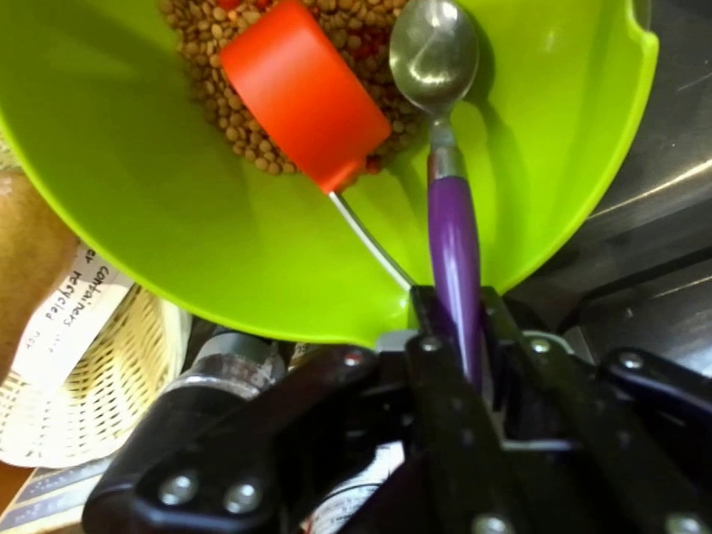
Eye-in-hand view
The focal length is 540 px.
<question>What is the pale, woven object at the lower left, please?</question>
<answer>A wicker basket</answer>
<question>need distance the wicker basket at [105, 385] to the spot at [49, 251]
Measure in metres. Use a full sentence.</question>
<answer>Going straight from the wicker basket at [105, 385] to the spot at [49, 251] covers 0.107 meters.</answer>
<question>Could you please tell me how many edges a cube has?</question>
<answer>Twelve edges</answer>
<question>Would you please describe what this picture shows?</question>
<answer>A black robotic gripper is positioned at a bright green bowl holding small brown lentils, an orange-red scoop and a purple-handled spoon, with a woven basket and a metal surface nearby.</answer>
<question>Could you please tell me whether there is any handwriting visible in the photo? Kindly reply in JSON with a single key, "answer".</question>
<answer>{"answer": "yes"}</answer>
<question>Do you think the green bowl at [181, 244] or the wicker basket at [105, 385] is closer to the camera? Use a full sentence.</question>
<answer>Looking at the green bowl at [181, 244] and the wicker basket at [105, 385], what sits nearer the lens is the green bowl.</answer>
